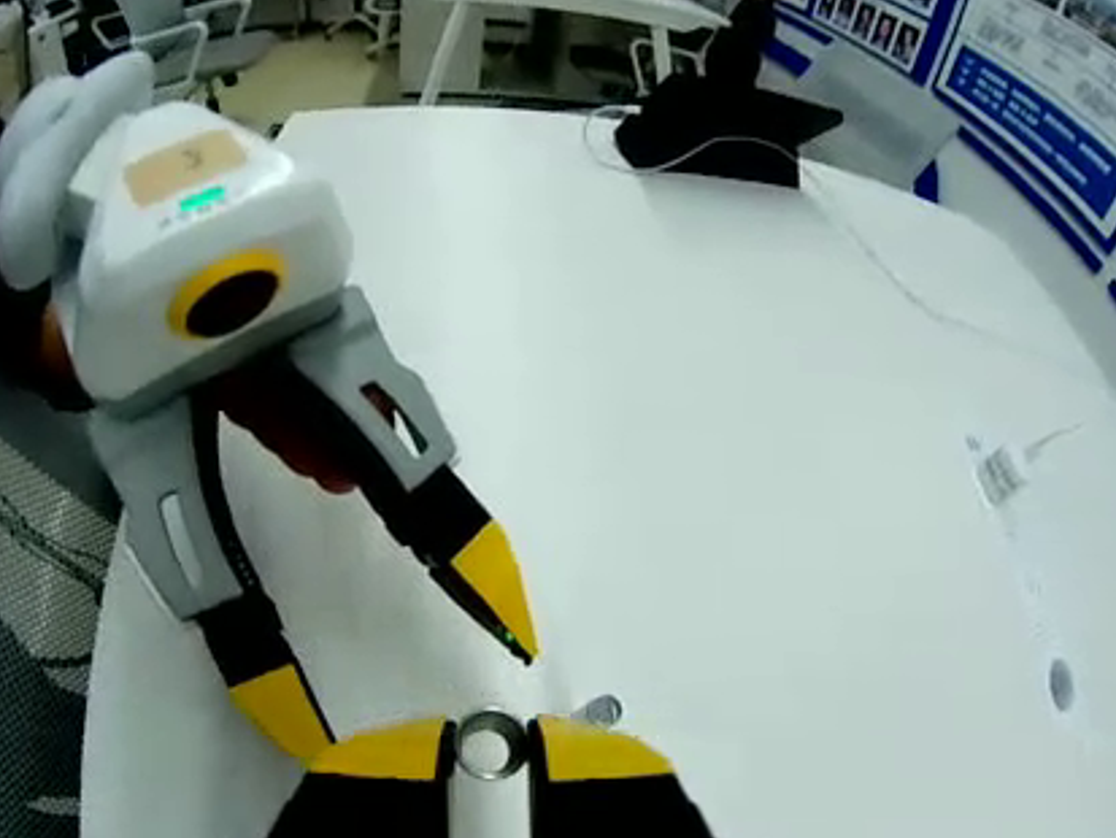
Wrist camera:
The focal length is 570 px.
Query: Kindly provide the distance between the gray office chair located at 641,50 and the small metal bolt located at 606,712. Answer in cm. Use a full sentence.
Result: The segment joining the gray office chair located at 641,50 and the small metal bolt located at 606,712 has a length of 215.2 cm.
